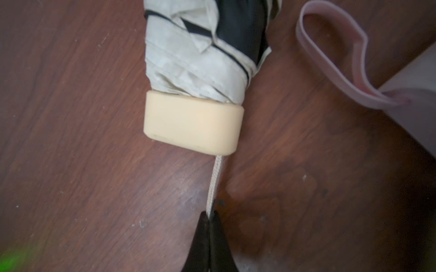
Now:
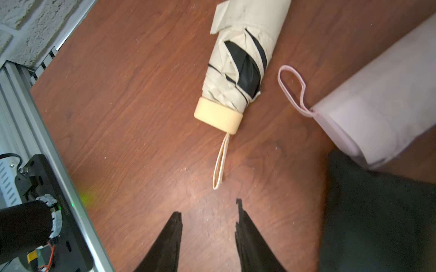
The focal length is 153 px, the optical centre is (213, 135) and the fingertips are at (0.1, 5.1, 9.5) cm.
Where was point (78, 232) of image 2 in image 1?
out of view
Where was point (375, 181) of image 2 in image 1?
out of view
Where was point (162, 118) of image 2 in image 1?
[94, 135]
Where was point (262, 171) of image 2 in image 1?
[279, 223]
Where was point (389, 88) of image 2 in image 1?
out of view
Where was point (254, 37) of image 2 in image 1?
out of view
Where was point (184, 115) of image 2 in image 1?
[129, 126]
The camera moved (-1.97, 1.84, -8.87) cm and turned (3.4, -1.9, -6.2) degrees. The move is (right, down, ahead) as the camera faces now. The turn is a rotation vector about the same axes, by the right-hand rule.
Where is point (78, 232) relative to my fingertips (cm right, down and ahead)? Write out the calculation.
In image 1: out of view, so can't triangulate
Depth ≈ 22.8 cm
Right of the camera ≈ -20.2 cm
Down from the camera ≈ 13.6 cm
Offset = (right, down, depth) - fingertips = (-20.2, 13.6, 22.8) - (0.1, 5.1, 9.5) = (-20.3, 8.5, 13.3) cm
Would the fingertips close on that exact spot? no
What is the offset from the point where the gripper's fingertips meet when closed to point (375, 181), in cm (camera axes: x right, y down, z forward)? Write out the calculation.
In image 1: out of view, so can't triangulate
Depth ≈ 12.8 cm
Right of the camera ≈ 13.6 cm
Down from the camera ≈ 3.7 cm
Offset = (right, down, depth) - fingertips = (13.6, 3.7, 12.8) - (0.1, 5.1, 9.5) = (13.5, -1.4, 3.3) cm
Would the fingertips close on that exact spot? no
